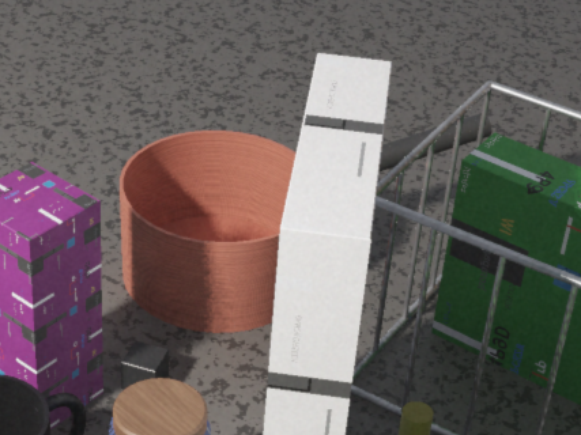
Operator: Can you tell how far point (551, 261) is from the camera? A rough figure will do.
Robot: 41 inches.
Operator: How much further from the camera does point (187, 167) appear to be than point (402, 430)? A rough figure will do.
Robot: 10 inches.
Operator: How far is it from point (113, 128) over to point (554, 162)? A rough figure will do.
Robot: 20 inches.
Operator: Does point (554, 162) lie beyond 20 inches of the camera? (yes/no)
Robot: Yes.
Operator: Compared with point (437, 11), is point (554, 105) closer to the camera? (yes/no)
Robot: Yes.
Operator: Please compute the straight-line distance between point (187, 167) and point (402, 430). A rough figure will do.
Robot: 15 inches.
